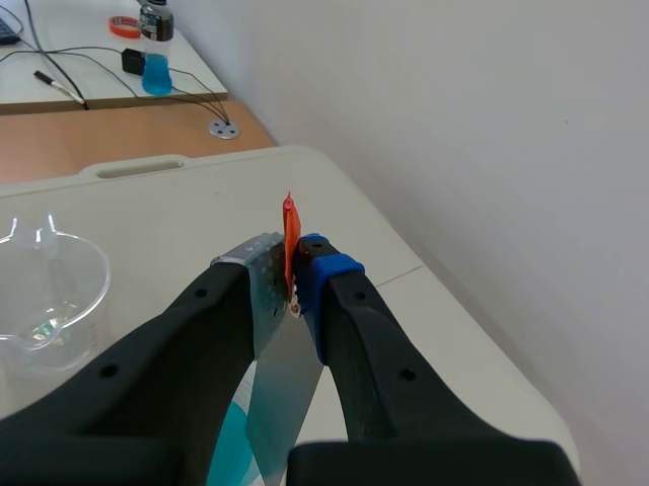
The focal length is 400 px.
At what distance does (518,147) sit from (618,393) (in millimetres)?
343

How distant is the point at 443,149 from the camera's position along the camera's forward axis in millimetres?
610

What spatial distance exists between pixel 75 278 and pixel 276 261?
285mm

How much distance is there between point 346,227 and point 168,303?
0.790 ft

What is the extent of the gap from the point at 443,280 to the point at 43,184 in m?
0.578

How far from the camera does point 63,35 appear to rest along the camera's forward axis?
39.17 inches

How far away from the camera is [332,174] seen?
59.2 centimetres

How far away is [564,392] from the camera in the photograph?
55.8 cm

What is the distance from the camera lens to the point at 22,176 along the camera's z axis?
27.40 inches

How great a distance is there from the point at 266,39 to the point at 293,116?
0.187 metres

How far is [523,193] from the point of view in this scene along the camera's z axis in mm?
531

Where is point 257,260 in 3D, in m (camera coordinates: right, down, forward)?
(-0.020, 0.006, 0.108)

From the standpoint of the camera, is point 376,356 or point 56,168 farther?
point 56,168

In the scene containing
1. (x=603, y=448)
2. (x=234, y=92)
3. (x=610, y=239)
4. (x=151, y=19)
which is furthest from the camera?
(x=234, y=92)

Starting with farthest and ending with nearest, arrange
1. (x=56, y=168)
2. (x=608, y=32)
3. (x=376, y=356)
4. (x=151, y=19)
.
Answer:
(x=151, y=19) > (x=56, y=168) > (x=608, y=32) > (x=376, y=356)

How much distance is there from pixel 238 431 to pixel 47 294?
0.204 m

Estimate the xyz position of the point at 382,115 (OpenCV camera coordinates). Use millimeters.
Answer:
(91, -216, 688)

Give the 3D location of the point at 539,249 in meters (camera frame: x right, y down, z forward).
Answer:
(0.283, 0.013, 0.533)

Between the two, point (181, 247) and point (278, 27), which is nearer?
point (181, 247)

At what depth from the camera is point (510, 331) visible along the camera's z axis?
0.601 metres

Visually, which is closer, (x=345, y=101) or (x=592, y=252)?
(x=592, y=252)

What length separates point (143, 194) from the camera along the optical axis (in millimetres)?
461

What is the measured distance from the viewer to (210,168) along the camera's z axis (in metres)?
0.524
